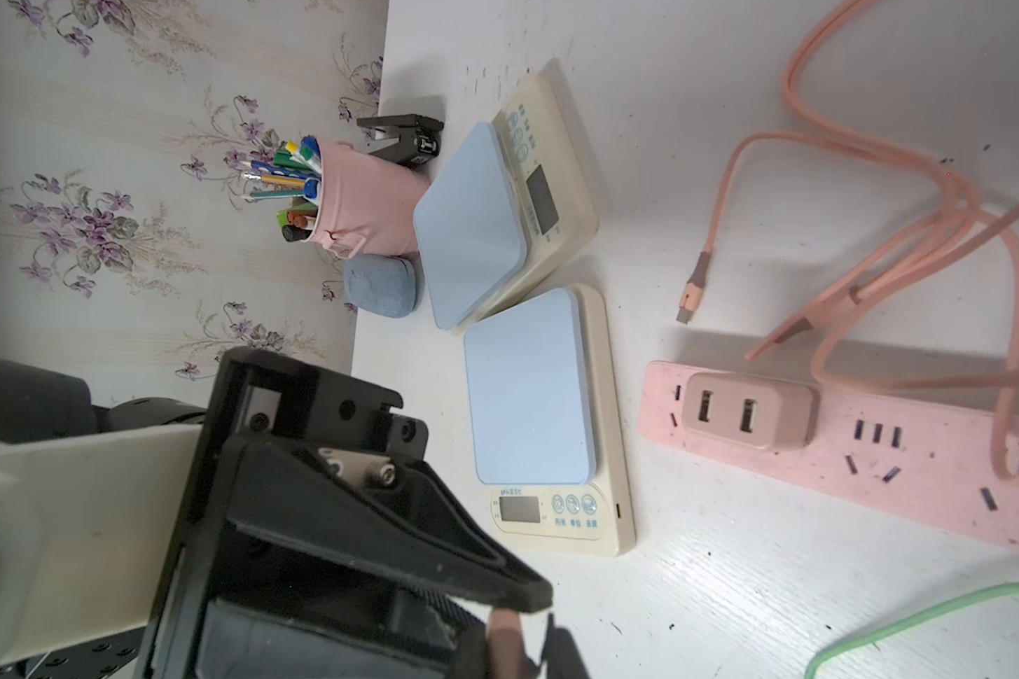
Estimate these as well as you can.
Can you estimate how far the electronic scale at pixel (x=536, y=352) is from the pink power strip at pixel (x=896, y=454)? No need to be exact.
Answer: The segment joining the pink power strip at pixel (x=896, y=454) and the electronic scale at pixel (x=536, y=352) has a length of 20 cm.
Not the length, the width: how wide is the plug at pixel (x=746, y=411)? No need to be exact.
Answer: A grasp on the plug at pixel (x=746, y=411) requires a jaw opening of about 3 cm.
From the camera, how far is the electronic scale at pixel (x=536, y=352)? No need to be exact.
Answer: The range from the camera to the electronic scale at pixel (x=536, y=352) is 33 cm.
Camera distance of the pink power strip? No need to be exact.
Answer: The range from the camera to the pink power strip is 19 cm.
